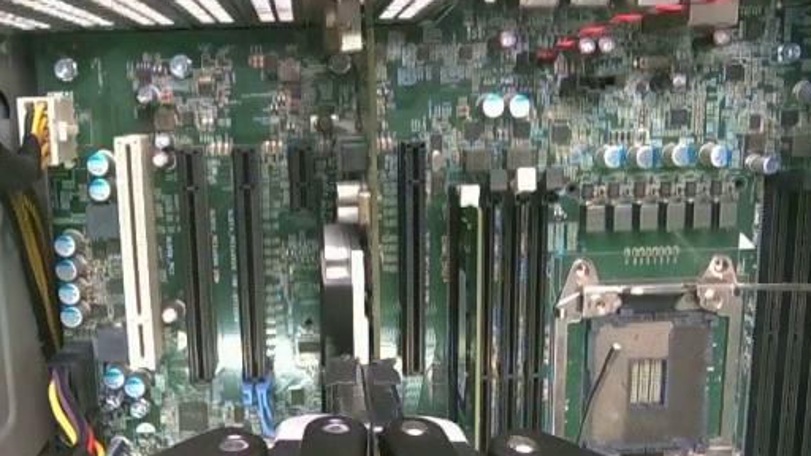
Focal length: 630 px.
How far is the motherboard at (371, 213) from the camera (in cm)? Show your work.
Real size ≈ 27.7 cm
Opposite edges: (51, 200), (760, 229)
Size in pixels = √((760 − 51)² + (229 − 200)²) = 710 px
Depth = focal length × real size ÷ size in pixels = 630 × 27.7 ÷ 710 = 24.6 cm
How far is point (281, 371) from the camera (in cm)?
24.6
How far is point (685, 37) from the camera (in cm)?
23.4
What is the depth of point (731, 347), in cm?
25.0
